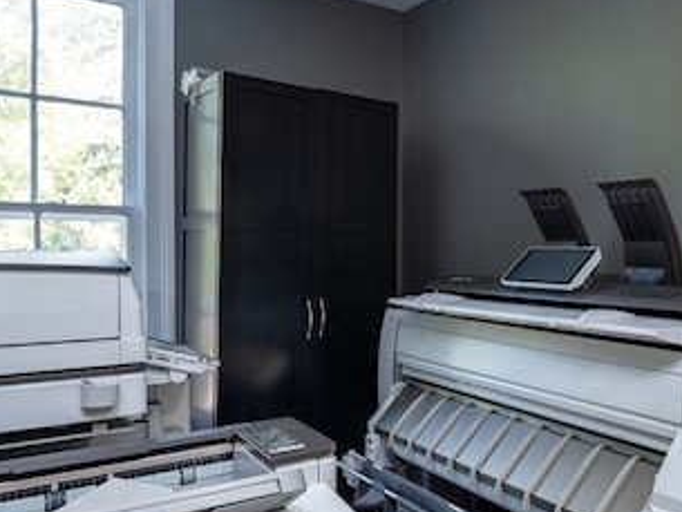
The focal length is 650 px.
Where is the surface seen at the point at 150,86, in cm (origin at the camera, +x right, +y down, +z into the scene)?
(-85, -78, 313)

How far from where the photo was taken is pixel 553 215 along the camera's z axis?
2.32 m

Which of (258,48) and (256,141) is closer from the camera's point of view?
(256,141)

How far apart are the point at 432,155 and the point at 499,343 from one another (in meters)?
1.62

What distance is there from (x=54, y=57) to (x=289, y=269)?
4.51ft

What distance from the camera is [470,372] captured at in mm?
2212

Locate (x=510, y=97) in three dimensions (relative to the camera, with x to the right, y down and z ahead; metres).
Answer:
(0.80, -0.74, 2.95)

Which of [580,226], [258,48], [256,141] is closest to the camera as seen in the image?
[580,226]

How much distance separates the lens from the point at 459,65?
3303 millimetres

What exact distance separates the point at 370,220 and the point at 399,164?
58 centimetres

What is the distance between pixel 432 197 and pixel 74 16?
188cm

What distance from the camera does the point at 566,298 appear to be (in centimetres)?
192

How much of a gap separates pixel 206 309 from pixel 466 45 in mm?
1822

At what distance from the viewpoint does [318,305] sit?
2974 millimetres

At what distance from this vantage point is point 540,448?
193 centimetres

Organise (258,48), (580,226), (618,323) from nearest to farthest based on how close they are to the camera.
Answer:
(618,323)
(580,226)
(258,48)

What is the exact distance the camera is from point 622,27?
7.86ft

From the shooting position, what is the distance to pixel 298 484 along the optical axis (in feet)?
3.78

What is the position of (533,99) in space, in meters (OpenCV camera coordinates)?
(0.87, -0.70, 2.82)

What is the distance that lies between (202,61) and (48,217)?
1012 millimetres

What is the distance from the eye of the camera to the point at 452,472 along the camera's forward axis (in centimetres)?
211

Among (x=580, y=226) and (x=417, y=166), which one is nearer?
(x=580, y=226)

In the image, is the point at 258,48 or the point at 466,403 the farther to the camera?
the point at 258,48
